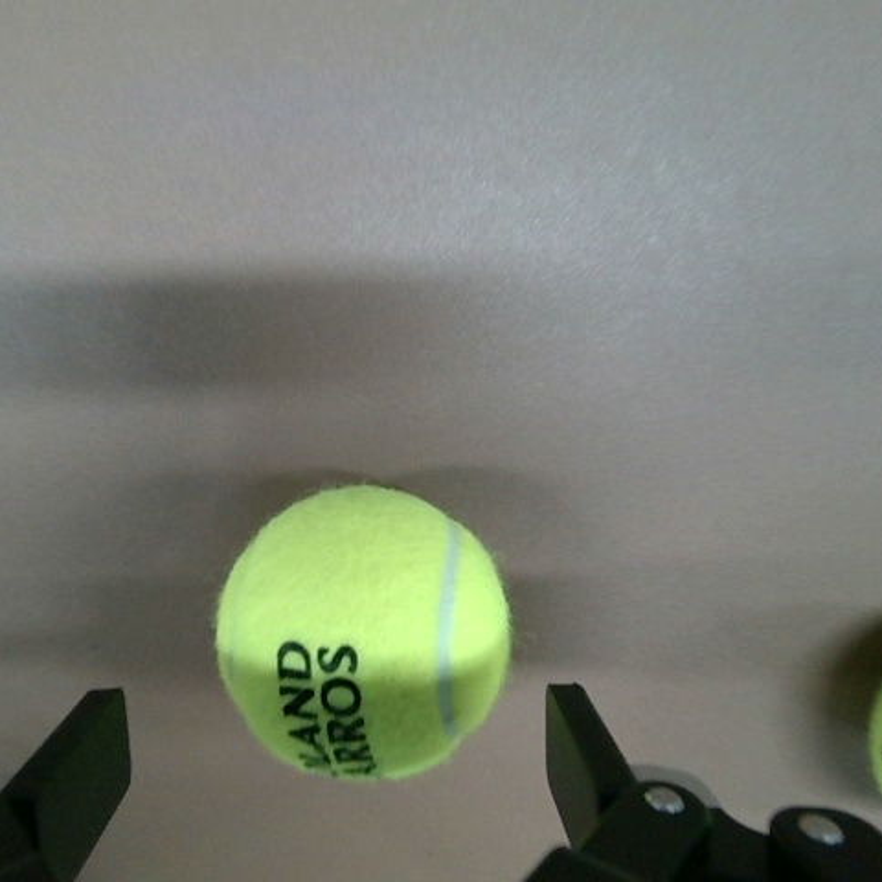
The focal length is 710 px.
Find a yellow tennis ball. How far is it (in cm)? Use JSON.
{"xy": [366, 623], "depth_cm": 14.1}
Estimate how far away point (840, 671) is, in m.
0.20
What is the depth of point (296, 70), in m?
0.17
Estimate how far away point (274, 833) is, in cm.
22.1
